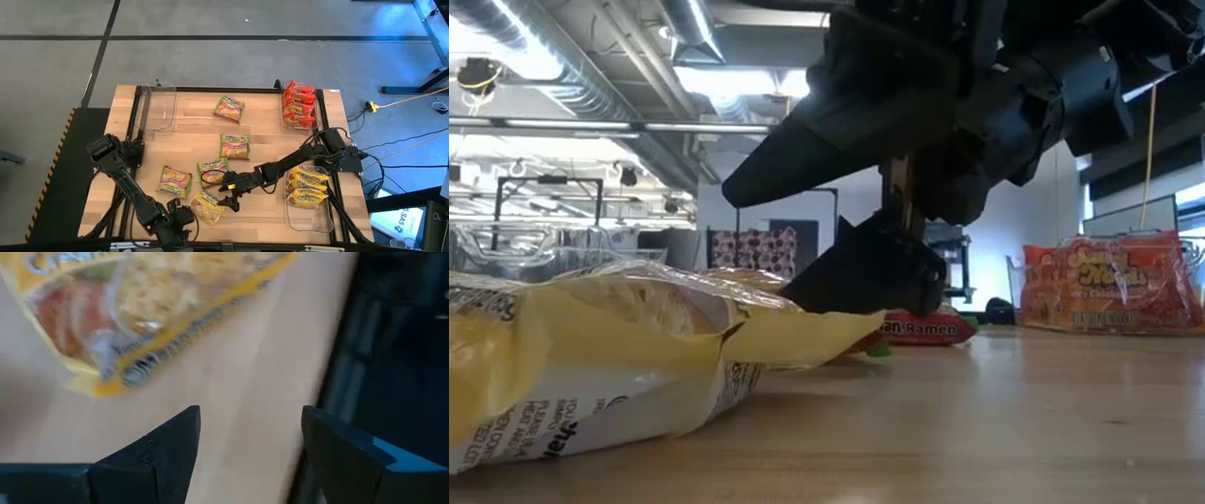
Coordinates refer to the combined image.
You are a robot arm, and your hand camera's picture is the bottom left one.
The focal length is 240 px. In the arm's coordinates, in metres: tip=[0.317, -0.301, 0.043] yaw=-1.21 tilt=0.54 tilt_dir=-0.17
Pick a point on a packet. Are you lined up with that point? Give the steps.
Packet: pixel (158, 297)
Spot straight below the gripper: (219, 409)
Gap right in the image ≈ -0.041 m
Gap up in the image ≈ 0.058 m
Image right, in the arm's axes = (cos(yaw), sin(yaw)) = (cos(-1.21), sin(-1.21)) = (0.353, -0.936)
Image up, in the arm's axes = (-sin(yaw), cos(yaw)) = (0.936, 0.353)
Move = gap right * image right + gap up * image up = -0.041 * (0.353, -0.936) + 0.058 * (0.936, 0.353) = (0.040, 0.059) m
Goal = tip + move = (0.317, -0.301) + (0.040, 0.059) = (0.357, -0.242) m
Length of the move = sqrt(0.040^2 + 0.059^2) = 0.071 m
Lined up (within 0.02 m)? 0.071 >= 0.02, so no
